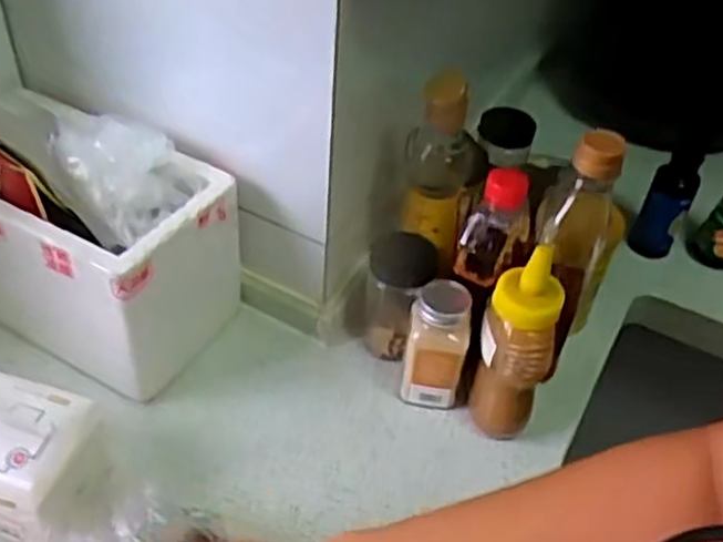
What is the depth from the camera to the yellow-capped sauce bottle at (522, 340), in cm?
61.5
